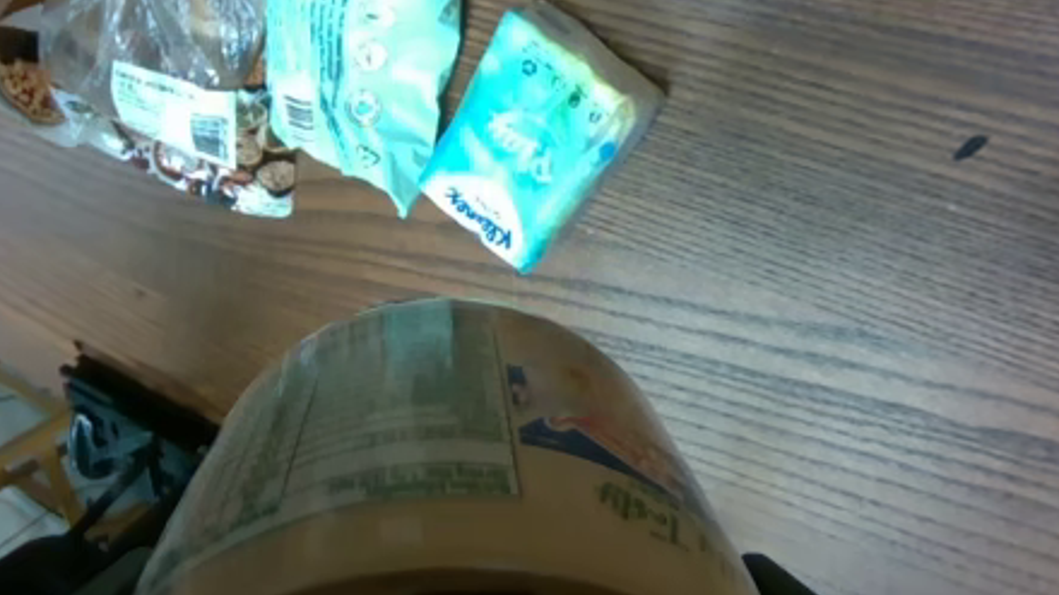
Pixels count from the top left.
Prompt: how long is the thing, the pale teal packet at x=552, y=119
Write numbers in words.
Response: seventy-six millimetres

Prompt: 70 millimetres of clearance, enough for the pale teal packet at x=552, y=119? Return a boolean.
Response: true

